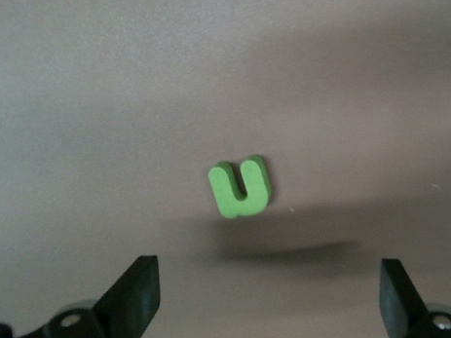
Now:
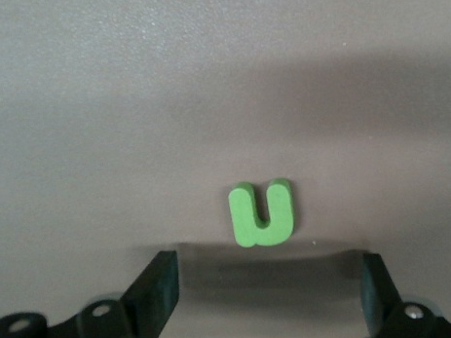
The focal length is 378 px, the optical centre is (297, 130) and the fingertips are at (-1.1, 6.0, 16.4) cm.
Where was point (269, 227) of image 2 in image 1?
[247, 199]
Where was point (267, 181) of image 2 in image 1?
[242, 158]
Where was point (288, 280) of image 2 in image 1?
[273, 244]
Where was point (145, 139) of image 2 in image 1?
[134, 133]
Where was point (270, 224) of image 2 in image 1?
[247, 196]
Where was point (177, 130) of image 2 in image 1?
[160, 121]
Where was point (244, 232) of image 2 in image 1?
[226, 205]
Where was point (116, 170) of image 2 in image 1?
[113, 162]
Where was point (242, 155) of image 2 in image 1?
[217, 137]
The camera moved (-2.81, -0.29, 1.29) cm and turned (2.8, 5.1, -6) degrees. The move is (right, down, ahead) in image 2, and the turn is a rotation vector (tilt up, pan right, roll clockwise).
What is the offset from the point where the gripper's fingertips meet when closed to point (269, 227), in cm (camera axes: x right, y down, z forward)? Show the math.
Same point in image 1: (247, 199)
Lens distortion: small
Corrected for the turn = (247, 199) rotated by (-2.8, -5.1, 6) degrees = (203, 212)
Disparity in x = 203 - 269 = -66 px
Pixels from centre = 203 - 297 = -94 px
Depth = (focal length * move right - pixels from centre * move ahead) / disparity = (378 * (-2.81) - (-94) * 1.29) / (-66) = (-1062.18 - (-121.26)) / (-66) = -940.92 / (-66) = 14.3 cm
Right of the camera = (x - centre x) * depth / focal length = (269 - 297) * 14.3 / 378 = -1.1 cm
Down from the camera = (y - centre y) * depth / focal length = (227 - 130) * 14.3 / 378 = 3.7 cm
Offset = (right, down, depth) - fingertips = (-1.1, 3.7, 14.3) - (-1.1, 6.0, 16.4) = (0.0, -2.3, -2.1) cm
Between the fingers? no
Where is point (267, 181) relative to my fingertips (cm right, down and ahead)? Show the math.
Same point in image 1: (242, 158)
Lens distortion: small
Corrected for the turn = (242, 158) rotated by (-2.8, -5.1, 6) degrees = (203, 169)
Disparity in x = 203 - 267 = -64 px
Pixels from centre = 203 - 297 = -94 px
Depth = (focal length * move right - pixels from centre * move ahead) / disparity = (378 * (-2.81) - (-94) * 1.29) / (-64) = (-1062.18 - (-121.26)) / (-64) = -940.92 / (-64) = 14.7 cm
Right of the camera = (x - centre x) * depth / focal length = (267 - 297) * 14.7 / 378 = -1.2 cm
Down from the camera = (y - centre y) * depth / focal length = (181 - 130) * 14.7 / 378 = 2.0 cm
Offset = (right, down, depth) - fingertips = (-1.2, 2.0, 14.7) - (-1.1, 6.0, 16.4) = (-0.1, -4.0, -1.7) cm
Between the fingers? no
